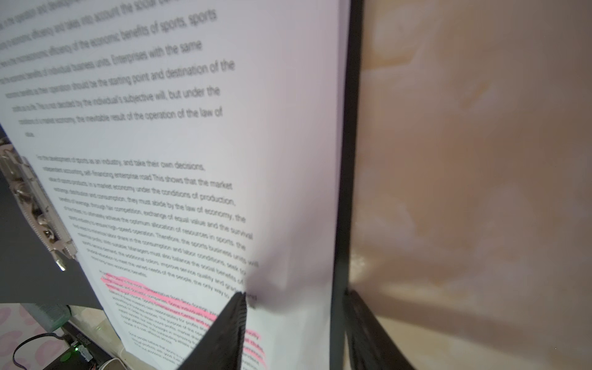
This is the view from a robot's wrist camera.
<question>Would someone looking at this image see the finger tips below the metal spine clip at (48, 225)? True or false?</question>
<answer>True.</answer>
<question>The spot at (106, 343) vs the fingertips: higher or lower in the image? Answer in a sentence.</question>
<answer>In the image, the spot at (106, 343) appears lower than the fingertips.</answer>
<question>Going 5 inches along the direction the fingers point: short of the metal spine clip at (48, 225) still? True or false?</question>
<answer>False</answer>
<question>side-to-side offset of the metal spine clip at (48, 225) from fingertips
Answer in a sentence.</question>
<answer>The horizontal offset in the image from the tool tip to the metal spine clip at (48, 225) is 6.8 inches to the left.</answer>
